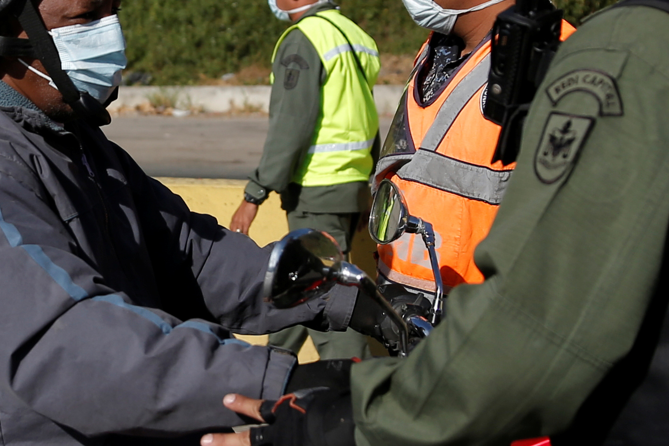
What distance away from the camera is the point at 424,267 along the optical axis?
3496 mm

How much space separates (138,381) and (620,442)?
0.76 metres

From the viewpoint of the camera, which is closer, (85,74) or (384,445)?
(384,445)

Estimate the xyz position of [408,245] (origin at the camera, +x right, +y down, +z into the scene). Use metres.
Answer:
(0.22, 0.07, 3.54)

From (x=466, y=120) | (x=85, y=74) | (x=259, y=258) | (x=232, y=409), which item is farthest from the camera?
(x=466, y=120)

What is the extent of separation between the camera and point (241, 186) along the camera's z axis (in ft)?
21.1

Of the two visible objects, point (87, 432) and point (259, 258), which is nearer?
point (87, 432)

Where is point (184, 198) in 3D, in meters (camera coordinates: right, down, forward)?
(-0.86, -0.14, 6.56)

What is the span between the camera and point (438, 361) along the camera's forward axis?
5.47 feet

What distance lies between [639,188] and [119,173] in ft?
4.49

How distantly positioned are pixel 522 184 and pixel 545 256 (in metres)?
0.11

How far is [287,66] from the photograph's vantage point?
20.3 feet

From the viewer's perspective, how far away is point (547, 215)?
5.26 ft

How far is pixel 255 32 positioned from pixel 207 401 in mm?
18798

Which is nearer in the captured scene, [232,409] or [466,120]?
[232,409]

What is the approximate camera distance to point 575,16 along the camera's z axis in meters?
17.7

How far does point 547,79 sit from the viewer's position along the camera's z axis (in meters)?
1.68

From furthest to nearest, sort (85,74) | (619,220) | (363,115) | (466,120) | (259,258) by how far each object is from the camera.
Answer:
1. (363,115)
2. (466,120)
3. (259,258)
4. (85,74)
5. (619,220)

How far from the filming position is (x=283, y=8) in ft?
23.0

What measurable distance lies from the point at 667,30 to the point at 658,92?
10cm

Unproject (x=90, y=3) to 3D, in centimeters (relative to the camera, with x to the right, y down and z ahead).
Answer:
(-51, -46, 236)

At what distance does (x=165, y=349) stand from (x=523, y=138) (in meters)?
0.69

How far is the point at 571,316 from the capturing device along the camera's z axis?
1.59 meters
